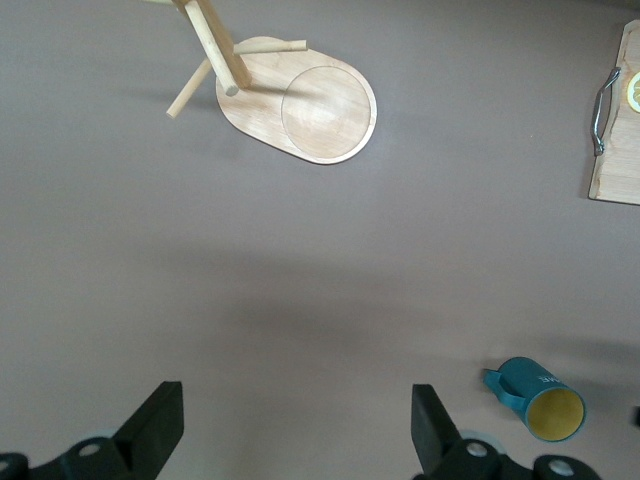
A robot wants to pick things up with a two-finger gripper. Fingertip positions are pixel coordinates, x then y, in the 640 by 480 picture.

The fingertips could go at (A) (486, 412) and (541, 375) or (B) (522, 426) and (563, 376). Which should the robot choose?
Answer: B

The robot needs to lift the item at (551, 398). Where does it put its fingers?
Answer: [[515, 421], [562, 376]]

